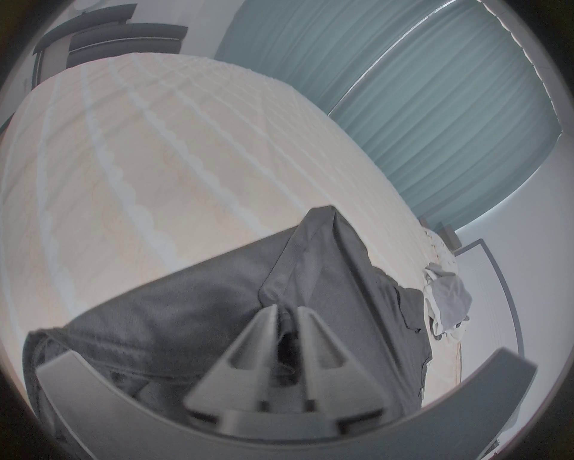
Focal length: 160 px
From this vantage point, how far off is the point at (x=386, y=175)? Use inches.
49.2 inches

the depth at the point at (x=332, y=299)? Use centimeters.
15.5 centimeters

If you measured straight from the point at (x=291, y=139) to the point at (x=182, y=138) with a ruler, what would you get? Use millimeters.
220 millimeters

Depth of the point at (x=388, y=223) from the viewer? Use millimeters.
416 millimeters

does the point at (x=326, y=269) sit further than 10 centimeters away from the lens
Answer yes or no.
yes

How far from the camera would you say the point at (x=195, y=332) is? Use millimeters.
76 millimeters

